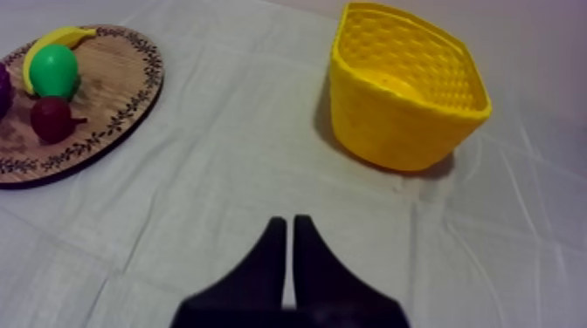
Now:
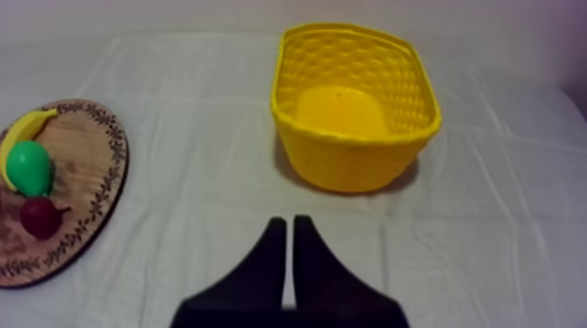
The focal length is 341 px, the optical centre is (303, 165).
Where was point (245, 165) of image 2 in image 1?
[283, 119]
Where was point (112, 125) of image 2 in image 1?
[151, 54]
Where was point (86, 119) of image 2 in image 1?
[124, 45]
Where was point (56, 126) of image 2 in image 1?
[91, 46]
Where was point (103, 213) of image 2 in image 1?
[122, 130]
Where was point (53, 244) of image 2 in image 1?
[58, 150]
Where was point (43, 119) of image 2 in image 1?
[79, 36]
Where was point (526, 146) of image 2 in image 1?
[553, 173]
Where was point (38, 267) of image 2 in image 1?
[34, 169]
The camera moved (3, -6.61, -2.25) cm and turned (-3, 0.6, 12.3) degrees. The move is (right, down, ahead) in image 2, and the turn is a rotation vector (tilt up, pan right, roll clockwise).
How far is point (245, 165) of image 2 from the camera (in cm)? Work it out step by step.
Match in image 1: (283, 119)
Lens distortion: small
With the camera's turn undone = (283, 119) rotated by (3, -0.6, -12.3) degrees = (268, 107)
Parallax in y = 107 − 165 = -58 px
Pixels from centre = 107 − 165 = -58 px
Depth = (focal length × move down − pixels from centre × move ahead) ÷ parallax = (341 × (-6.61) − (-58) × (-2.25)) ÷ (-58) = (-2254.01 − 130.5) ÷ (-58) = -2384.51 ÷ (-58) = 41.1 cm
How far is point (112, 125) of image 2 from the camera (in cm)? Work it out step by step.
Match in image 1: (151, 54)
Lens distortion: too large to triangulate
Depth ≈ 41.3 cm
